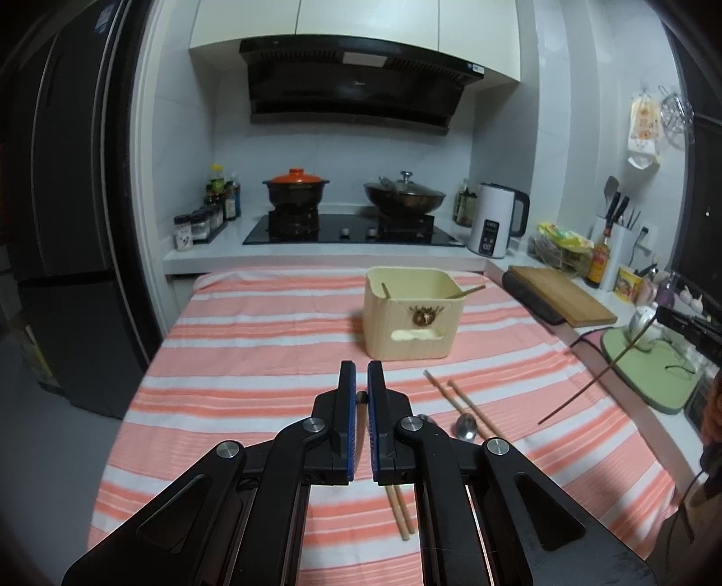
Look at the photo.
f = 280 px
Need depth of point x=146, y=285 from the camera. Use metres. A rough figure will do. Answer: Approximately 0.64 m.
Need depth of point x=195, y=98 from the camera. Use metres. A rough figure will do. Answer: Approximately 0.70 m.
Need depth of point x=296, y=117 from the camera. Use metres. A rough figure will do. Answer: Approximately 1.03 m.
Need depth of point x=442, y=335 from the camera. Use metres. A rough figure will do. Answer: Approximately 0.46 m.
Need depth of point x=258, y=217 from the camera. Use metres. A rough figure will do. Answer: Approximately 1.11 m.
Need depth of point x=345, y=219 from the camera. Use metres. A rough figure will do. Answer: Approximately 1.12 m.
